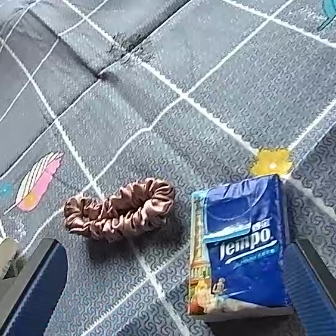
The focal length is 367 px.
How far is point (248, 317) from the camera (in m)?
0.169
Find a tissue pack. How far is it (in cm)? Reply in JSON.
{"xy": [236, 252], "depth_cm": 17.5}
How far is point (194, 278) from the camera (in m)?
0.180
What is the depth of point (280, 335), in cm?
16.2
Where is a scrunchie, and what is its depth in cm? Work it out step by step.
Position in the image: (120, 207)
Edges: (116, 193), (127, 237)
Apparent size = sqrt((127 - 116)**2 + (237 - 193)**2) = 45 px
Physical size ~ 3.1 cm
Distance = focal length * physical size / apparent size = 367 * 3.1 / 45 = 25.3 cm
